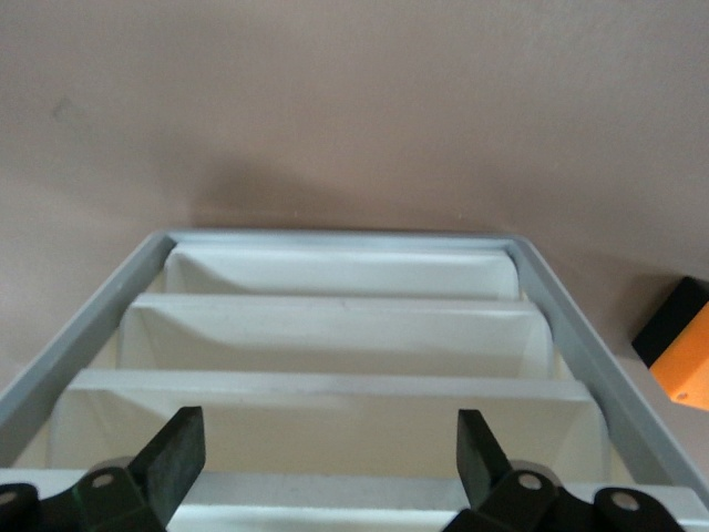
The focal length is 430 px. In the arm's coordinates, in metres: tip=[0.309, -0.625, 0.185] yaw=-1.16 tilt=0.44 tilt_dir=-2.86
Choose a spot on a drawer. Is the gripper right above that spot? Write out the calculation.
Drawer: at (334, 493)
Where the gripper would land: (331, 433)
Error right in the image ≈ 0.003 m
Error up in the image ≈ -0.003 m
Image right, in the arm's axes = (cos(yaw), sin(yaw)) = (cos(-1.16), sin(-1.16)) = (0.399, -0.917)
Image up, in the arm's axes = (-sin(yaw), cos(yaw)) = (0.917, 0.399)
Move = error right × image right + error up × image up = 0.003 × (0.399, -0.917) + (-0.003) × (0.917, 0.399) = (-0.002, -0.004) m
Goal = tip + move = (0.309, -0.625) + (-0.002, -0.004) = (0.307, -0.629) m
Length of the move = √((-0.002)² + (-0.004)²) = 0.004 m
Lined up (within 0.02 m)? 0.004 < 0.02, so yes
